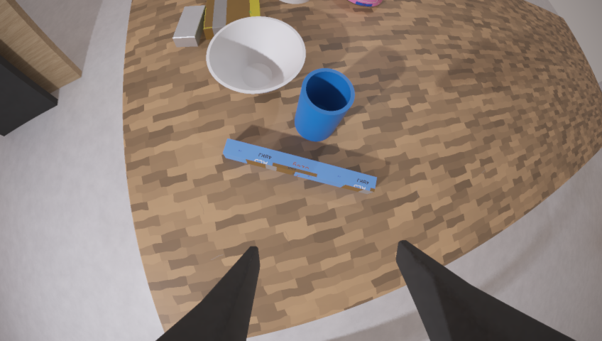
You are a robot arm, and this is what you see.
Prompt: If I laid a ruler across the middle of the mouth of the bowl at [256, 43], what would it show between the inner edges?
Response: 4.1 inches

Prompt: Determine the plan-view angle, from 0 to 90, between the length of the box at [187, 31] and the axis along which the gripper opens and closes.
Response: 87°

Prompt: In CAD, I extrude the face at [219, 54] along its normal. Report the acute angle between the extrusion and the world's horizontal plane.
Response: 30°

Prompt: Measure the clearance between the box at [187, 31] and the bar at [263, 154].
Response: 6.2 inches

